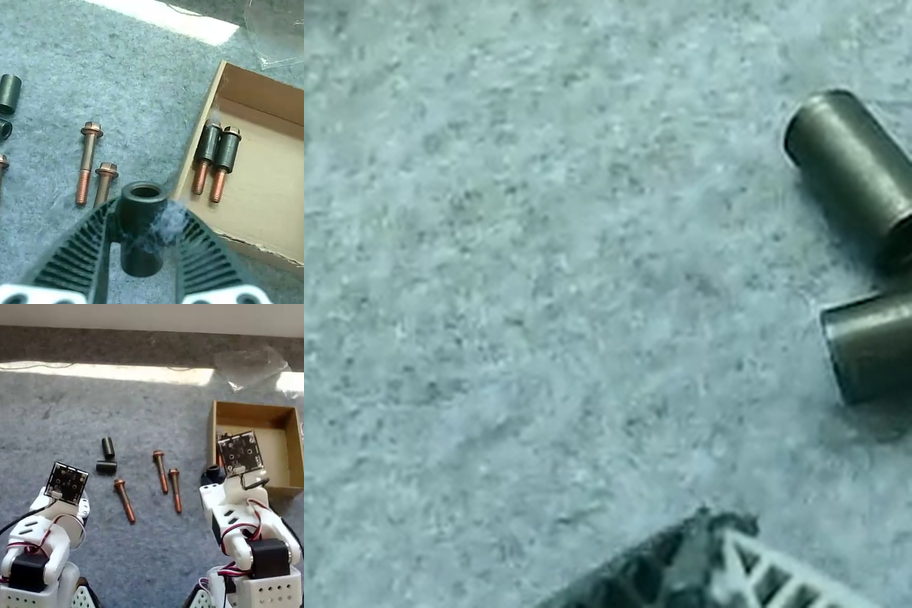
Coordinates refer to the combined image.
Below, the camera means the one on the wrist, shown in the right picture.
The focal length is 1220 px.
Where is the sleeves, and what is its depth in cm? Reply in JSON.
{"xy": [869, 177], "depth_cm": 22.8}
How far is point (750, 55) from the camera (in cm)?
26.6
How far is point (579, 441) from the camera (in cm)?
23.1
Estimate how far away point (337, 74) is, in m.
0.287
